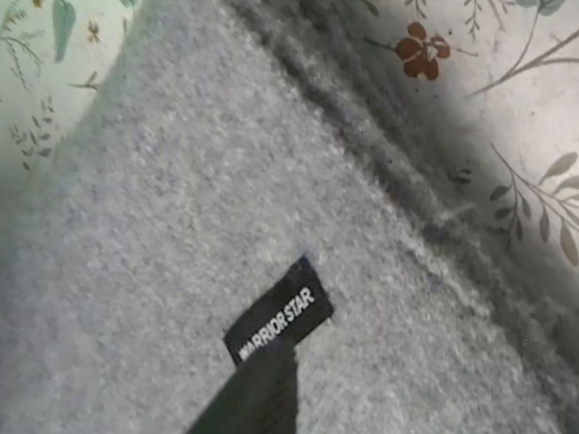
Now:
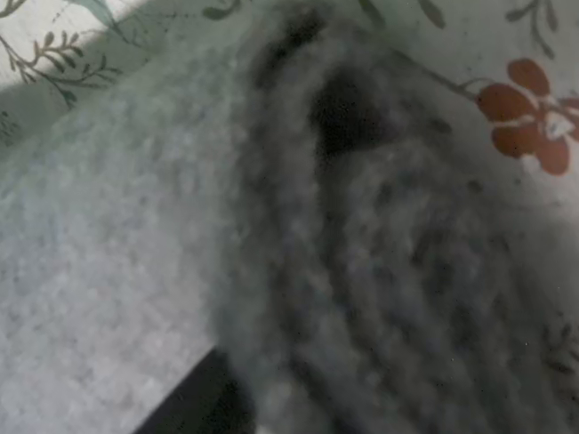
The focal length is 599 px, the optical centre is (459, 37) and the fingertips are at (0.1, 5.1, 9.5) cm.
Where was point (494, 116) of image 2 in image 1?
[403, 56]
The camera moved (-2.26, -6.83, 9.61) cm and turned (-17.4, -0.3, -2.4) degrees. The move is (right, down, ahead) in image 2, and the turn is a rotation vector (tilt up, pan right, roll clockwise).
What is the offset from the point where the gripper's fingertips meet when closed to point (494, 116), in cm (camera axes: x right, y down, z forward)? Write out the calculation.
Match in image 1: (403, 56)
Lens distortion: small
Without the rotation = (403, 56) rotated by (17.4, 0.3, 2.4) degrees = (407, -132)
Disparity in y = -132 − 116 = -248 px
Pixels from centre = -132 − 37 = -169 px
Depth = (focal length × move down − pixels from centre × move ahead) ÷ disparity = (599 × (-6.83) − (-169) × 9.61) ÷ (-248) = (-4091.17 − (-1624.09)) ÷ (-248) = -2467.08 ÷ (-248) = 9.9 cm
Right of the camera = (x − centre x) × depth ÷ focal length = (494 − 459) × 9.9 ÷ 599 = 0.6 cm
Down from the camera = (y − centre y) × depth ÷ focal length = (116 − 37) × 9.9 ÷ 599 = 1.3 cm
From the fingertips = (right, down, depth) − fingertips = (0.6, 1.3, 9.9) − (0.1, 5.1, 9.5) = (0.5, -3.8, 0.4) cm
Between the fingers? no
